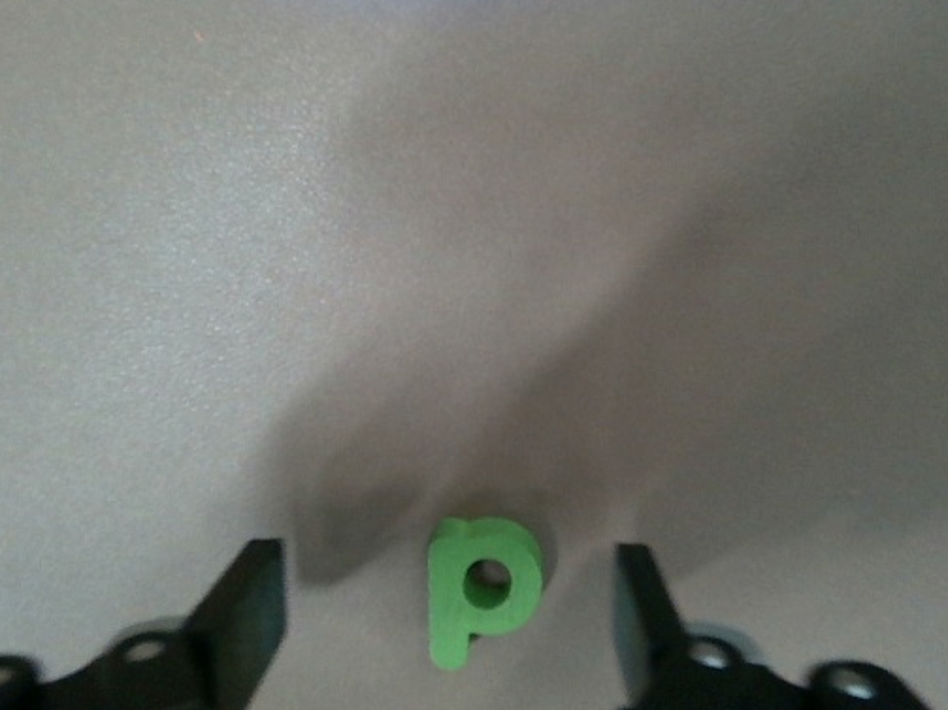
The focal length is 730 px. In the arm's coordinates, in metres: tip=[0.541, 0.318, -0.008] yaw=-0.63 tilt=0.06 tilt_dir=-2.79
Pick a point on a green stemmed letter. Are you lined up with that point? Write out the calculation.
Green stemmed letter: at (483, 590)
Going straight down, the gripper lands at: (454, 573)
Gap right in the image ≈ 0.006 m
Gap up in the image ≈ -0.002 m
Image right, in the arm's axes = (cos(yaw), sin(yaw)) = (cos(-0.63), sin(-0.63)) = (0.808, -0.589)
Image up, in the arm's axes = (-sin(yaw), cos(yaw)) = (0.589, 0.808)
Move = gap right · image right + gap up · image up = 0.006 · (0.808, -0.589) + (-0.002) · (0.589, 0.808) = (0.004, -0.005) m
New position = tip + move = (0.541, 0.318) + (0.004, -0.005) = (0.545, 0.313) m
Length of the move = √(0.004² + (-0.005)²) = 0.006 m
Lined up (within 0.02 m)? 0.006 < 0.02, so yes
